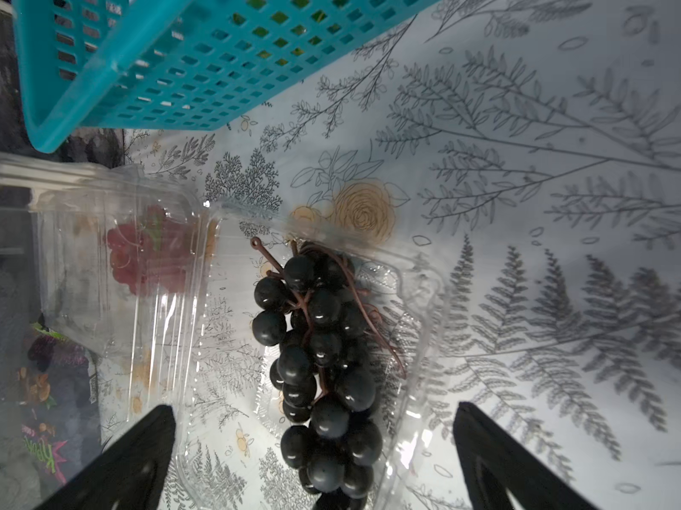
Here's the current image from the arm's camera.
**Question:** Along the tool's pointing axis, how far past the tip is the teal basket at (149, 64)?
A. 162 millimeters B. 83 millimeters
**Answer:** B

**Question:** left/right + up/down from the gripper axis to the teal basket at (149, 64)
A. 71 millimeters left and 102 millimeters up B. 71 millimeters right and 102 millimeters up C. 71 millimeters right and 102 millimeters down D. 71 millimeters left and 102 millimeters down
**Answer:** A

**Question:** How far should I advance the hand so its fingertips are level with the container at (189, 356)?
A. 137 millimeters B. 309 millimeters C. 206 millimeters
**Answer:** A

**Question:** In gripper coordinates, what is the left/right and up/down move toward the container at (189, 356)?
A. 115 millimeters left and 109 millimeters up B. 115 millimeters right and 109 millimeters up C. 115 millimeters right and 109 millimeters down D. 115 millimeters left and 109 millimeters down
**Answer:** D

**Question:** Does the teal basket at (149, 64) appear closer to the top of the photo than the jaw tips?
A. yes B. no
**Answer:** A

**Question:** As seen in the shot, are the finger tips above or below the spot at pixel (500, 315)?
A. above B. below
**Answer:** B

